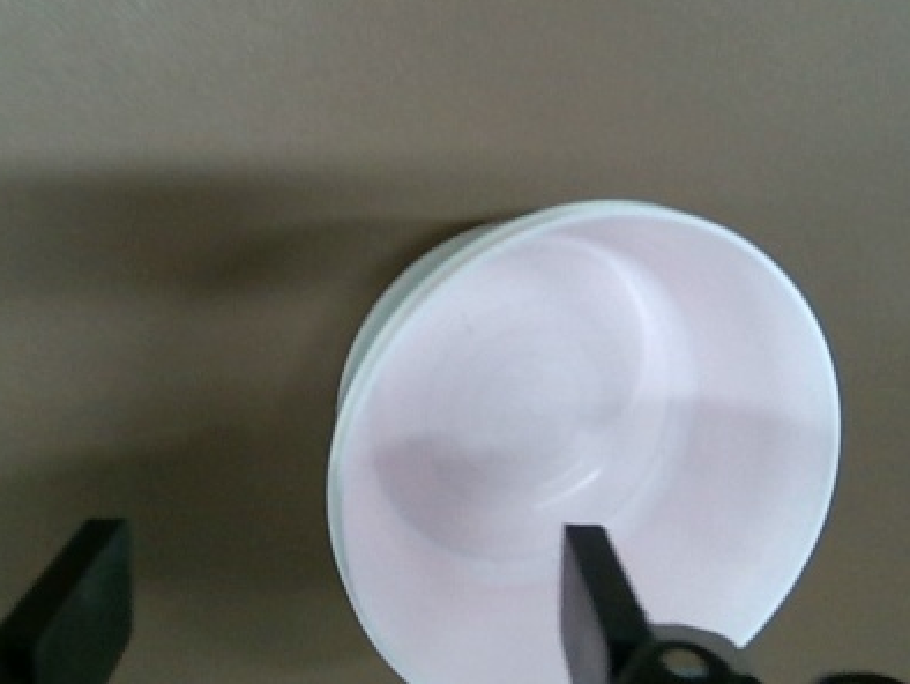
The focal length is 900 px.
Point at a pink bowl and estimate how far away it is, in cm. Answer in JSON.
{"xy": [580, 437], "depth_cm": 24.5}
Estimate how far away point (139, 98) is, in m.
0.209
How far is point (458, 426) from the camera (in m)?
0.233
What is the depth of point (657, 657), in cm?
11.1
